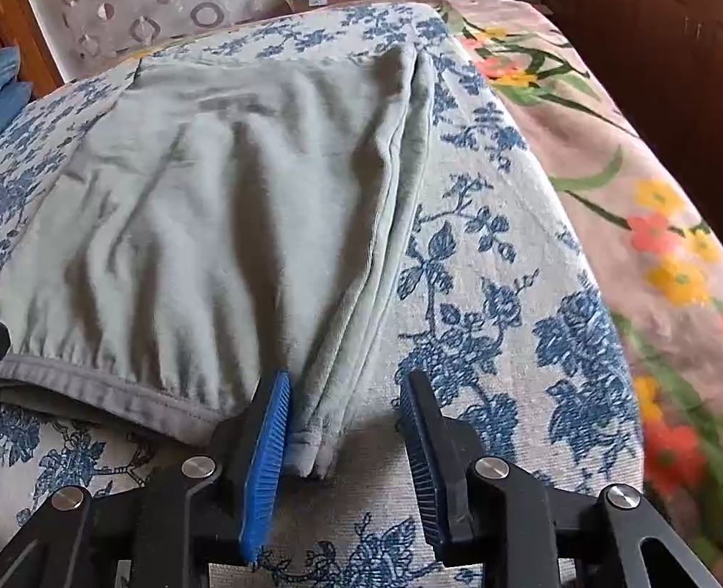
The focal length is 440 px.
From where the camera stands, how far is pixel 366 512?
0.12 meters

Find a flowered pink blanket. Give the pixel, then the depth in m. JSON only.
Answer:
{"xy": [671, 244], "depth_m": 0.453}

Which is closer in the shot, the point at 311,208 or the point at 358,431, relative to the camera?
the point at 358,431

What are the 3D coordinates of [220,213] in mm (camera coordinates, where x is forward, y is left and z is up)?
(186, 60, 34)

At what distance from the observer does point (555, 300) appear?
15.3 centimetres

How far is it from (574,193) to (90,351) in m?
0.56

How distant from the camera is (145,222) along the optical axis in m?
0.19

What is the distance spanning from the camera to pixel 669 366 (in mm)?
366

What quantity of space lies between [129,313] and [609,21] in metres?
1.78

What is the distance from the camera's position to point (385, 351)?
0.15 metres

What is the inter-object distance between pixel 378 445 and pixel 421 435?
0.131ft

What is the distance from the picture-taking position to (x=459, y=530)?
0.07 m

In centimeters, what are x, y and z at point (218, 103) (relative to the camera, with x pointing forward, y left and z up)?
(25.4, 8.7, 11.8)

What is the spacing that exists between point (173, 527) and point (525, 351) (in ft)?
0.39

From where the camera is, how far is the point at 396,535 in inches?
4.44

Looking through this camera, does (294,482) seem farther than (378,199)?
No

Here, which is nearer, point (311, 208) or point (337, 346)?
point (337, 346)

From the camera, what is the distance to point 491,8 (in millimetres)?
1096
